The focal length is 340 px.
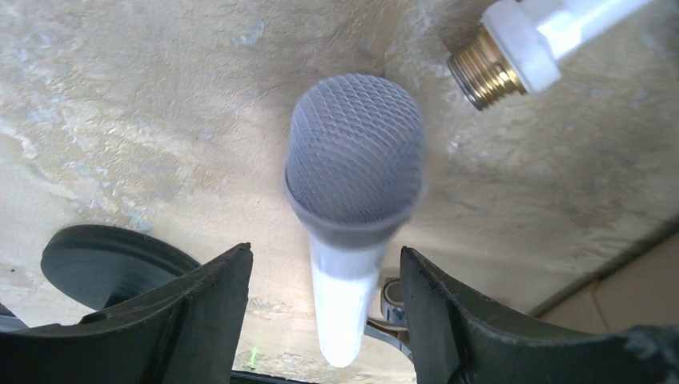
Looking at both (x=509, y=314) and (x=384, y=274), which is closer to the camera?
(x=509, y=314)

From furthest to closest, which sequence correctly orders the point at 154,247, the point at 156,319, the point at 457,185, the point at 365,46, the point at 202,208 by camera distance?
the point at 154,247 > the point at 202,208 > the point at 457,185 > the point at 365,46 > the point at 156,319

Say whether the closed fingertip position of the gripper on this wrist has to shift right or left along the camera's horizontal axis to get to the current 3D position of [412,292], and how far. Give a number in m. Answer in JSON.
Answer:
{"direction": "right", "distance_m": 0.032}

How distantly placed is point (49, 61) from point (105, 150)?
4.2cm

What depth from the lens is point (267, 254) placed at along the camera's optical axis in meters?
0.210

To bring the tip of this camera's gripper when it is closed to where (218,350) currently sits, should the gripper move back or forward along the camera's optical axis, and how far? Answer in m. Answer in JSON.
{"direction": "back", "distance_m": 0.043}

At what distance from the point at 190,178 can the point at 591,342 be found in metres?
0.167

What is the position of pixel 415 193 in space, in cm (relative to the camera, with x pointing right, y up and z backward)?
(2.2, 0.1, -10.8)

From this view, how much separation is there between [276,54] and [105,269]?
17.8 cm

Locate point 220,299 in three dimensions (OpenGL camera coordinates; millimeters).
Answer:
(-38, -32, -106)

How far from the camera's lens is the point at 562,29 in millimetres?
84

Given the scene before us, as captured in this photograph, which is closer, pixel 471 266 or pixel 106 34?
pixel 106 34

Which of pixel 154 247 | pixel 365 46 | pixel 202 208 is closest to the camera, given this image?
pixel 365 46

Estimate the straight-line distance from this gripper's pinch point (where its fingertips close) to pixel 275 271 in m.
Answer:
0.088

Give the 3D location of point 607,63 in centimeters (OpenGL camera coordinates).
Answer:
(8.6, 4.3, -11.1)

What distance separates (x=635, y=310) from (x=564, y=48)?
14.3 centimetres

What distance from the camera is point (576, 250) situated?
0.594 feet

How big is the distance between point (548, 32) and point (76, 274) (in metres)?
0.272

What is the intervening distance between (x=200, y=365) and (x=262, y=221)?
3.94 inches

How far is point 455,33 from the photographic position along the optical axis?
0.356 feet

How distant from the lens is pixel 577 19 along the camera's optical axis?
0.083 m

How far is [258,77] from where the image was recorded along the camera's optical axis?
0.126 m

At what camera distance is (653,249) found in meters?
0.163

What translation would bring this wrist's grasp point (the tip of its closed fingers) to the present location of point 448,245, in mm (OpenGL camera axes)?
(65, -3, -39)

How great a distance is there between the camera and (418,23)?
0.353 feet

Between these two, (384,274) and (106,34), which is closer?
(106,34)

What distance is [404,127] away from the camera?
0.351 ft
